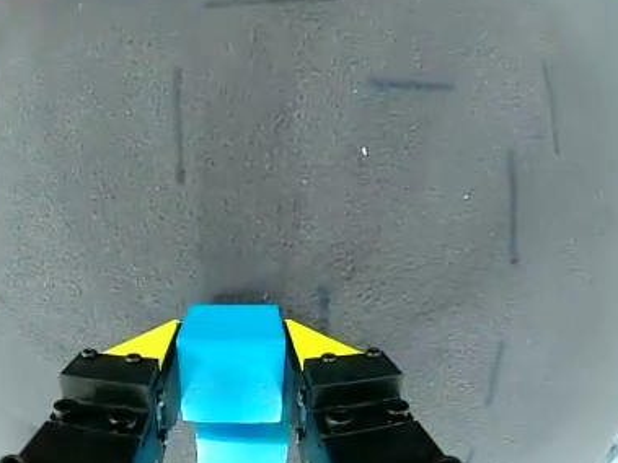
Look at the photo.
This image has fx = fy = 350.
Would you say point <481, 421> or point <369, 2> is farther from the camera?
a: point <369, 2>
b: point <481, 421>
b: point <481, 421>
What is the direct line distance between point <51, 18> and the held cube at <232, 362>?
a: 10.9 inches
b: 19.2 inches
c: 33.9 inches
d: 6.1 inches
d: 6.1 inches
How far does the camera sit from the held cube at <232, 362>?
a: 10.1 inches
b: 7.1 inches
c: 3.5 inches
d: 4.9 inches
c: 3.5 inches
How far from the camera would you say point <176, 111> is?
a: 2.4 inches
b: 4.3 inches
b: 4.3 inches
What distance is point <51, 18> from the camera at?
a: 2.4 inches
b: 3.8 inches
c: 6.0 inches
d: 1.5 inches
b: 3.8 inches
